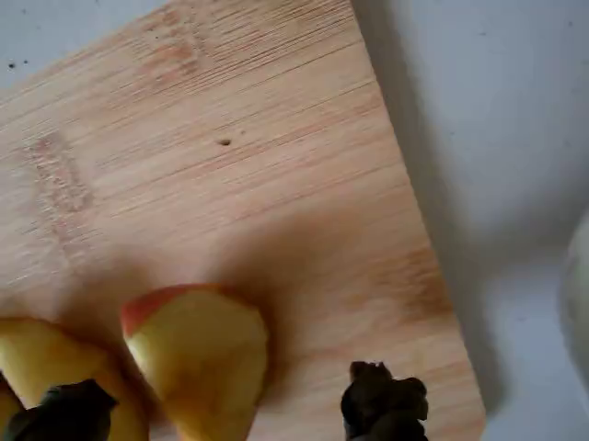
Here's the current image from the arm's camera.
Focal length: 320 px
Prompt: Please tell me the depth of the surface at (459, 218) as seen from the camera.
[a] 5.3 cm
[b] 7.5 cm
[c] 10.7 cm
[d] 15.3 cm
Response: [c] 10.7 cm

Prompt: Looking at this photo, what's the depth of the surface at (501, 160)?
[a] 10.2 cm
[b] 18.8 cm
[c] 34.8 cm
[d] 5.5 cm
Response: [a] 10.2 cm

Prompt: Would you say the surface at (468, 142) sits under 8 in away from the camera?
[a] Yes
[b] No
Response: [a] Yes

